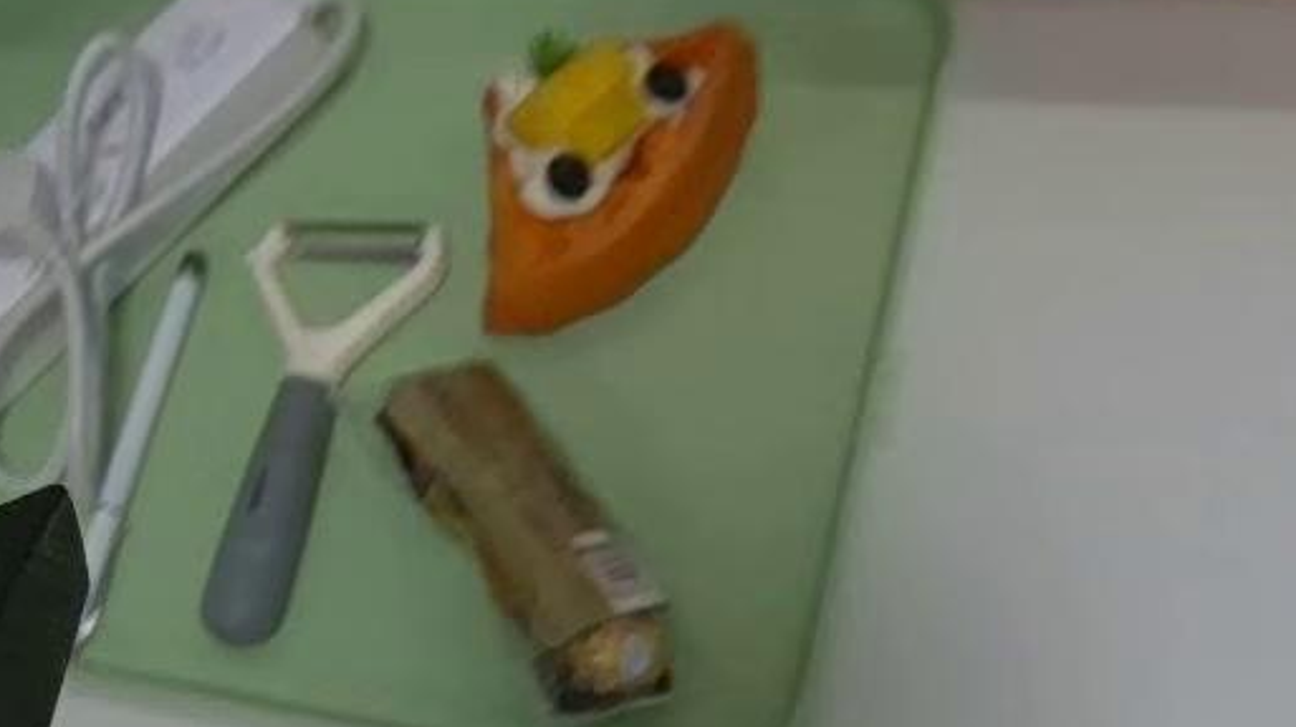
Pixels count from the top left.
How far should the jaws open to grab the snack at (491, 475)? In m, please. 0.034 m
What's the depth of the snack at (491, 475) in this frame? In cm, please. 44.2 cm
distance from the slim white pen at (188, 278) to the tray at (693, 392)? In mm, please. 176 mm
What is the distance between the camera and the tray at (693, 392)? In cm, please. 46.8 cm
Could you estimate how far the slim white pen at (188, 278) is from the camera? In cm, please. 52.9 cm
